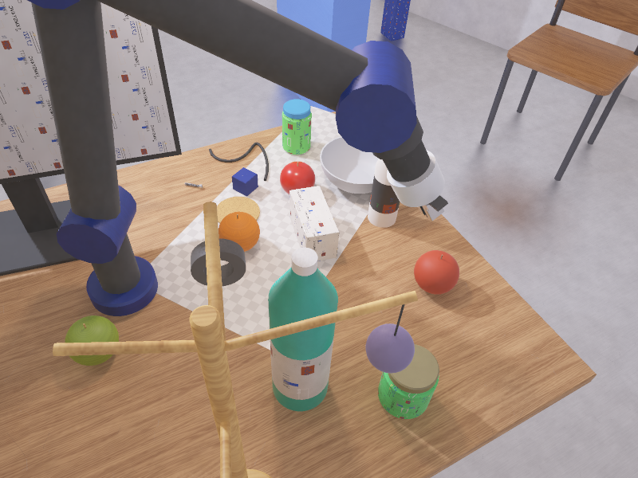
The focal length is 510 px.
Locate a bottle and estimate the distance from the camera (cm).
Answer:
(304, 349), 65.0 cm

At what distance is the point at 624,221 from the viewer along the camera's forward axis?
83.90 inches

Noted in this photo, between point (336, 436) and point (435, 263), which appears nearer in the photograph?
point (336, 436)

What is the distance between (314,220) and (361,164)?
0.282m

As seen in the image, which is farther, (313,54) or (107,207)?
(107,207)

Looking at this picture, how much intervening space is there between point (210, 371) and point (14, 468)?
523mm

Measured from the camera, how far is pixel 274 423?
77.0 cm

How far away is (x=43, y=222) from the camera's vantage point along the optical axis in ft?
3.242

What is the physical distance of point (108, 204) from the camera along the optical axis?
2.411 ft

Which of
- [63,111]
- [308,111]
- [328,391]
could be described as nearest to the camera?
[63,111]

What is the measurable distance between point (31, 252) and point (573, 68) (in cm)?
203.3

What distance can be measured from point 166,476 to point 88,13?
1.951ft

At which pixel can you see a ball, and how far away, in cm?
(390,348), 40.1 cm

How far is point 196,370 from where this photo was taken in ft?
2.702

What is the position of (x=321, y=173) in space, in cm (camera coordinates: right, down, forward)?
(0.6, -15.0, 117.0)

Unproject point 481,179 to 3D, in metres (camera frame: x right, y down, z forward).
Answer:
(0.722, -0.264, 2.277)

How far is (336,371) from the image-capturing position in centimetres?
83.2

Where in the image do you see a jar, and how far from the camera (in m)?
[297,127], 1.147 m

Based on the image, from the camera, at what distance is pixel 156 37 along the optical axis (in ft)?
2.622

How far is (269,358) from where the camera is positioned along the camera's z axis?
0.844 m
